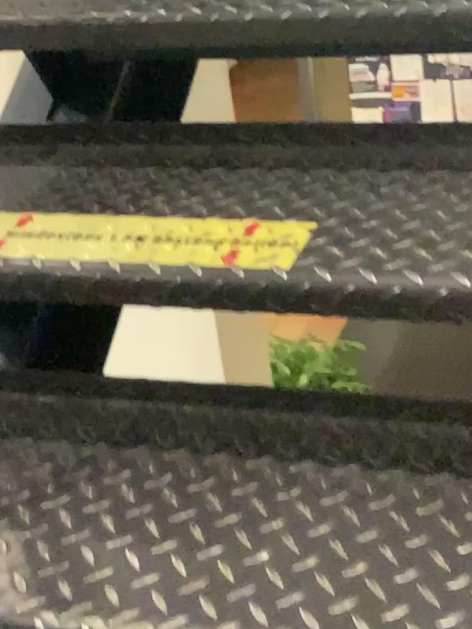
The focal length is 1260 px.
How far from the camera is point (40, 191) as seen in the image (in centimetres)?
146

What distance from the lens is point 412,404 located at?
124 cm

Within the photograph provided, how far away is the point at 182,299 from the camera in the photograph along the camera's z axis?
1.24 m

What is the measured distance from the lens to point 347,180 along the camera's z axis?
1.36 metres

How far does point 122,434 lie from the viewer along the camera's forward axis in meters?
1.32

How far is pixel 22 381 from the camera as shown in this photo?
1467mm

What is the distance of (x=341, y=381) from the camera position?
124 cm

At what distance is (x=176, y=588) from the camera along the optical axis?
1.10m

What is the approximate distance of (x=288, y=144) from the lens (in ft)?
4.81
